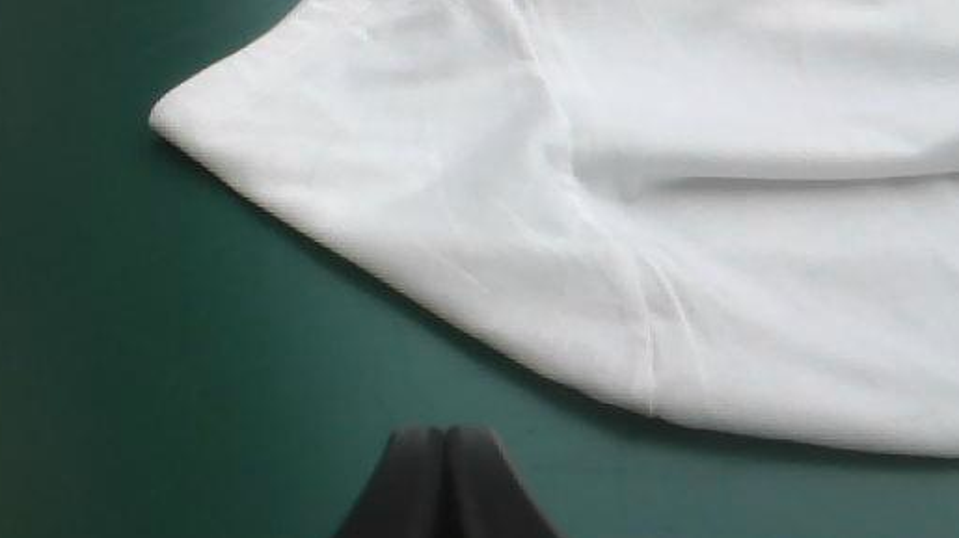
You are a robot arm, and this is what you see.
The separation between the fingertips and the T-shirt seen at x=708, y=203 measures 7.8 in.
